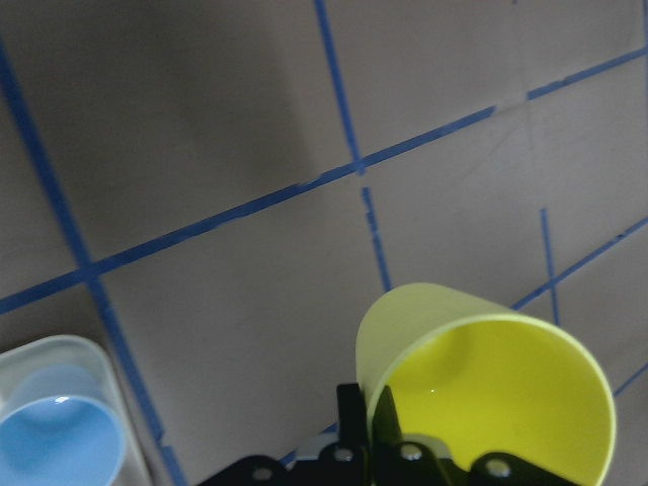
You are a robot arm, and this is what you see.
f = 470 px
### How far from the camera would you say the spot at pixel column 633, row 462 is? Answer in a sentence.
It's about 783 mm away.

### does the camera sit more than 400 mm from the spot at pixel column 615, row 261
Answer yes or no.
yes

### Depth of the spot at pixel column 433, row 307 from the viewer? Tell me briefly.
About 158 mm from the camera.

